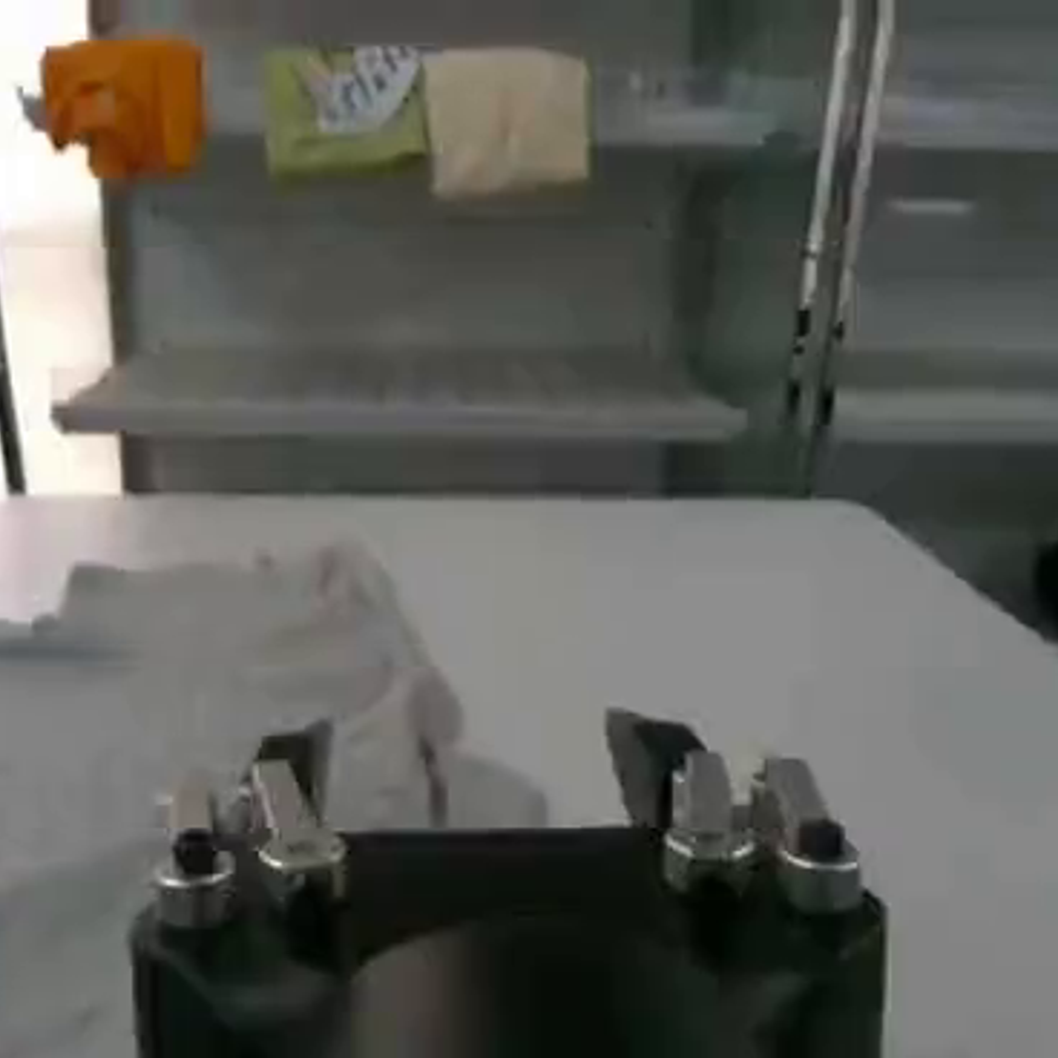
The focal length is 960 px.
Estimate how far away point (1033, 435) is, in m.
1.287
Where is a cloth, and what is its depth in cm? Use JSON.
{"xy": [504, 93], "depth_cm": 111.1}
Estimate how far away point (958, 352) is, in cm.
160.6
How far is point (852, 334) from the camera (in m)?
1.587
